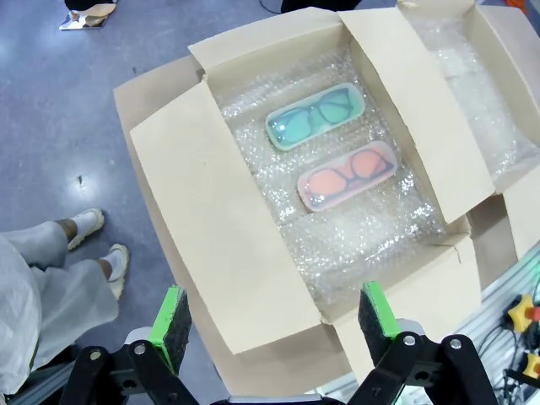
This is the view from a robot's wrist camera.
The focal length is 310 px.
What distance is the mint-green case at (317, 116) from the camera at, in centimetres?
Answer:
Looks like 45.7 cm.
Before I do anything, I need to know how wide the pink case at (348, 175) is. Measure in centimetres.
Answer:
Approximately 6.4 cm.
How far is the pink case at (348, 175) from where the picture was taken, in centimetres?
Answer:
Depth: 47.0 cm.
Between the pink case at (348, 175) and the mint-green case at (317, 116), how far is it, in centimetres?
Answer:
10.4 cm or so.
